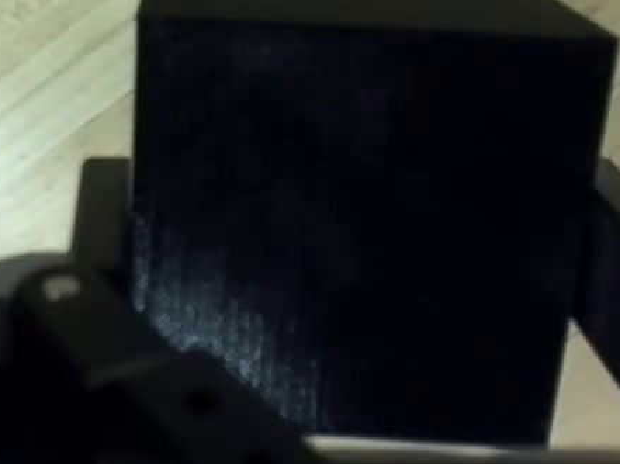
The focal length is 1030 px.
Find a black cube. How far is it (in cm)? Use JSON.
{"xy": [371, 156], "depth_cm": 14.4}
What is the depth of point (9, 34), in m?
0.312
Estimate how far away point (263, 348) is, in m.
0.154
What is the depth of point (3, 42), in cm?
31.3
